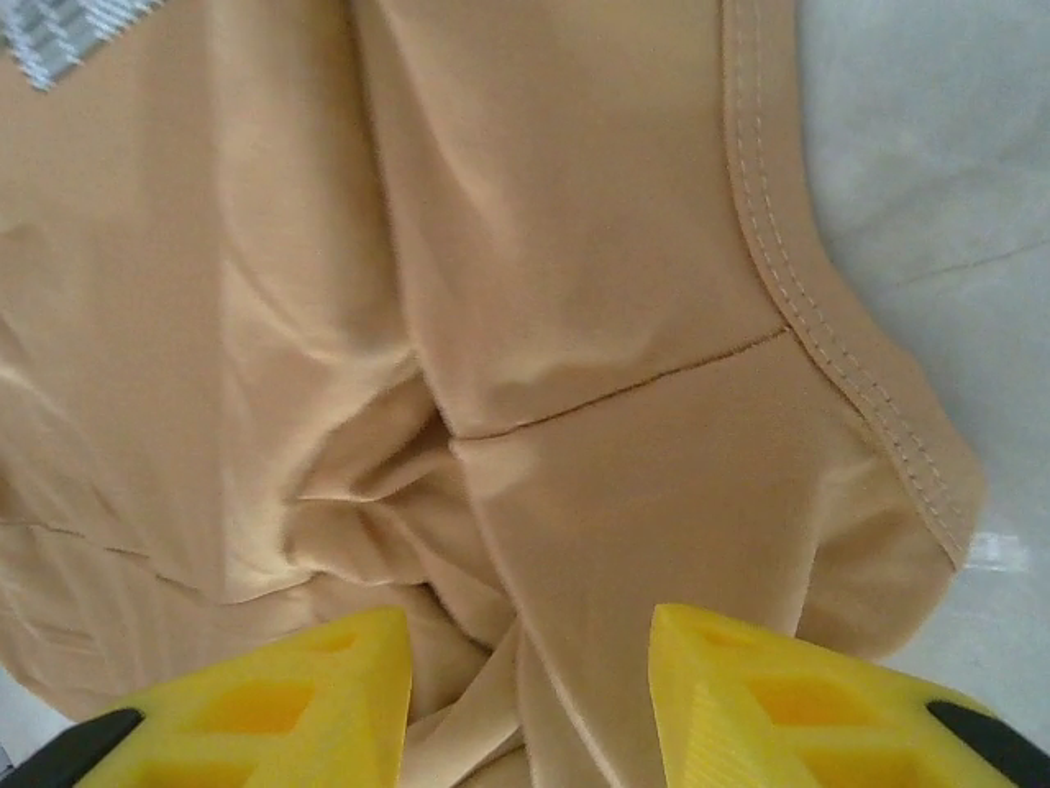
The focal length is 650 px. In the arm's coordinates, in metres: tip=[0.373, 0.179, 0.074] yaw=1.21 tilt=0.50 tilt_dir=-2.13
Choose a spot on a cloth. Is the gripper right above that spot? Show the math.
Cloth: at (443, 311)
Going straight down, the gripper lands at: (587, 559)
Offset right in the picture ≈ -0.027 m
Offset up in the picture ≈ 0.041 m
Picture right, in the arm's axes = (cos(yaw), sin(yaw)) = (cos(1.21), sin(1.21)) = (0.353, 0.936)
Picture up, in the arm's axes = (-sin(yaw), cos(yaw)) = (-0.936, 0.353)
Move = offset right · picture right + offset up · picture up = -0.027 · (0.353, 0.936) + 0.041 · (-0.936, 0.353) = (-0.048, -0.011) m
Goal = tip + move = (0.373, 0.179) + (-0.048, -0.011) = (0.325, 0.168) m
Length of the move = √((-0.048)² + (-0.011)²) = 0.049 m
Lined up (within 0.02 m)? 0.049 ≥ 0.02, so no
